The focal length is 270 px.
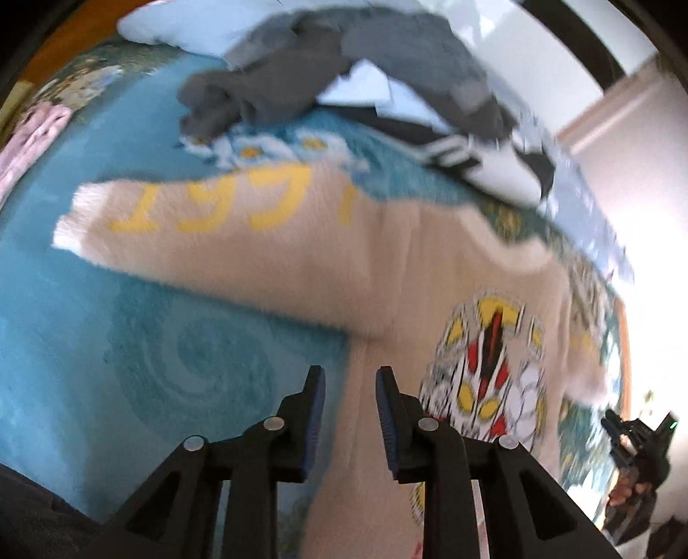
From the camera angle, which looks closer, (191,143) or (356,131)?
(191,143)

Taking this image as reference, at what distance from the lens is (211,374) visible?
7.35 inches

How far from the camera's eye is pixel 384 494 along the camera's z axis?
174 millimetres

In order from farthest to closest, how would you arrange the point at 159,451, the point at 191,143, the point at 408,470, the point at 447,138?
the point at 447,138 > the point at 191,143 > the point at 159,451 > the point at 408,470

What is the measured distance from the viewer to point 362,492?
0.171 meters

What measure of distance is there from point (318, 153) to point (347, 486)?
1.131 feet

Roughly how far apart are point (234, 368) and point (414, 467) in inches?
6.82

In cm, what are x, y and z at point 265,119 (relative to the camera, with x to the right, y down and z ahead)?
(-9.1, -18.9, 26.2)

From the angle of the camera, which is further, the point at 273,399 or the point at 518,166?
the point at 518,166

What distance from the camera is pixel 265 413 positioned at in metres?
0.189

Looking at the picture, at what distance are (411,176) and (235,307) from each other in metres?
0.253

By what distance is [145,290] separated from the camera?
0.623 feet

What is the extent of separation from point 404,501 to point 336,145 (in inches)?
15.43

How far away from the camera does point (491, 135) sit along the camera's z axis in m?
0.288

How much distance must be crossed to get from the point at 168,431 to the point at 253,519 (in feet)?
0.597

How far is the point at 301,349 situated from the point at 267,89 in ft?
1.039

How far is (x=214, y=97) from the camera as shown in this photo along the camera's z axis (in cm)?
24.5

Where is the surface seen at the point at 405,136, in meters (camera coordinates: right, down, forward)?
(0.078, -0.185, 0.301)

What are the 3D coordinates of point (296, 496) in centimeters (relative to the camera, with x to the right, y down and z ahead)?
(-4.0, 17.4, 16.0)

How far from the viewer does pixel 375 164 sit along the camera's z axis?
305 mm

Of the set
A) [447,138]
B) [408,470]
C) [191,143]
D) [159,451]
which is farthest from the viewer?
[447,138]

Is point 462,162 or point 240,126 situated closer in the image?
point 240,126

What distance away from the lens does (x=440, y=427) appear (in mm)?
72
